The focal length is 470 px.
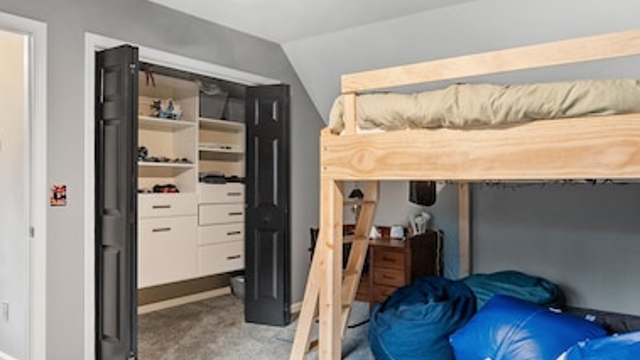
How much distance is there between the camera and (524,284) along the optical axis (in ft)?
10.4

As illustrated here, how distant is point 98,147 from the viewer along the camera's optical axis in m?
2.93

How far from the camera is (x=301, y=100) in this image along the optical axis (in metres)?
4.29

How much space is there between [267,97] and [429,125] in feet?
7.12

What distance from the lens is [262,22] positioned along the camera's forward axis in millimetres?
3594

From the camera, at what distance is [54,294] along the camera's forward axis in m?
2.74

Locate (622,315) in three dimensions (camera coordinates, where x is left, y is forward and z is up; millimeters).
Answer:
(-2172, 3090, -967)

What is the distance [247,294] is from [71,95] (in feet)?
6.24

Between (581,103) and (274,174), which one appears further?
(274,174)

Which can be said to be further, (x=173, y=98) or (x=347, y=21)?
(x=173, y=98)

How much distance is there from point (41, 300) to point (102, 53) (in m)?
1.42

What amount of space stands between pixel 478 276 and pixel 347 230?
3.66ft

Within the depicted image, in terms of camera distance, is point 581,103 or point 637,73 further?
point 637,73

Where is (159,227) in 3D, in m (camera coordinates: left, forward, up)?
(1.35, 4.23, -0.42)

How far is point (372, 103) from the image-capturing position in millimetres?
2054

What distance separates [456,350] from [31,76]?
270 cm

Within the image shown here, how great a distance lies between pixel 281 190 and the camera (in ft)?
12.5

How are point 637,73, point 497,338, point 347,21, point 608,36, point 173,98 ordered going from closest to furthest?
point 608,36 → point 497,338 → point 637,73 → point 347,21 → point 173,98

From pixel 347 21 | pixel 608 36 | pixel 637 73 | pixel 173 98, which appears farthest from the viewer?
pixel 173 98

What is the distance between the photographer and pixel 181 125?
4.64 meters

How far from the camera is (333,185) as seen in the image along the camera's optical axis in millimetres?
2314

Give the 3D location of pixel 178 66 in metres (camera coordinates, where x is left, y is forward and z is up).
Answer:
(0.93, 3.37, 0.75)

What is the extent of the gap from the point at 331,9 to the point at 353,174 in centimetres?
158
